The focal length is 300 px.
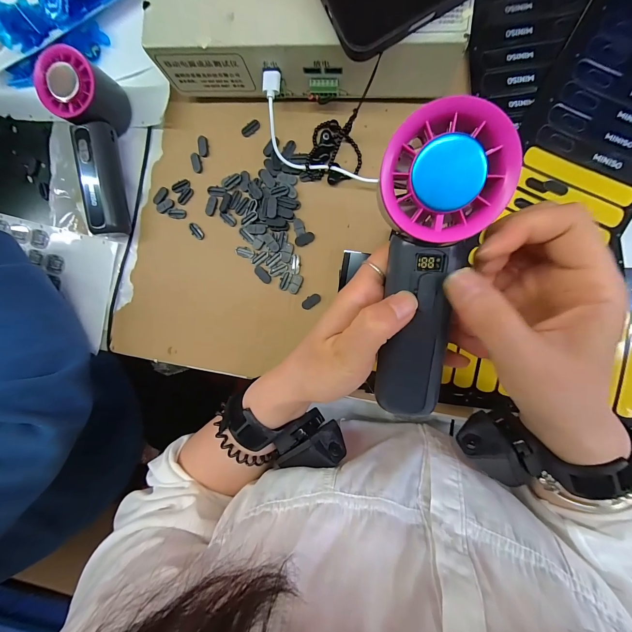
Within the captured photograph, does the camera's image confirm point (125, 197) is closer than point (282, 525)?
No

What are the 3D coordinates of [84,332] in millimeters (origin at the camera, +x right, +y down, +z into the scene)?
(-252, 18, 322)

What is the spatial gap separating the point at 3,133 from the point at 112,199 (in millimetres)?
190

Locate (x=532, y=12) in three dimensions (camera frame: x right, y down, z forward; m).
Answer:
(0.184, -0.258, 0.251)

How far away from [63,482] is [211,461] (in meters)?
0.306

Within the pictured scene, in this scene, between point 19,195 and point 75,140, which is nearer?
point 75,140

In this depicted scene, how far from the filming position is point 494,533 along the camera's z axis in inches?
7.40

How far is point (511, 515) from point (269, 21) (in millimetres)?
402

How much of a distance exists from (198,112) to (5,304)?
24.7 cm

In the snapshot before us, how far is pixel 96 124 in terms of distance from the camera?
0.281m

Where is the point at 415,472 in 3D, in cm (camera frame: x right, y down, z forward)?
(7.5, 11.8, 22.2)

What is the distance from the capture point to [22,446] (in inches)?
10.12

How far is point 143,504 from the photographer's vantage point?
9.85 inches

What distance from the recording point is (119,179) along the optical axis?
0.301m

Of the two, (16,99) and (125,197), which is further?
(16,99)

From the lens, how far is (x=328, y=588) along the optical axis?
0.157 meters

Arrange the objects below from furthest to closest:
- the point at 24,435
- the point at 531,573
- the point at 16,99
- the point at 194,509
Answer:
the point at 16,99
the point at 24,435
the point at 194,509
the point at 531,573

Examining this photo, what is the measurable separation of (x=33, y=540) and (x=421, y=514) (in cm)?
52.1

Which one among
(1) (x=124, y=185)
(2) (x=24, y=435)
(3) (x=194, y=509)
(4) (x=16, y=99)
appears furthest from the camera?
(4) (x=16, y=99)

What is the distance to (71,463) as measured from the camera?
416 mm

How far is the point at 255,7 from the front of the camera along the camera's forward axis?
228 millimetres

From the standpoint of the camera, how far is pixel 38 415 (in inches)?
10.39

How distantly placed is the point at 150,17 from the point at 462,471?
0.428 meters
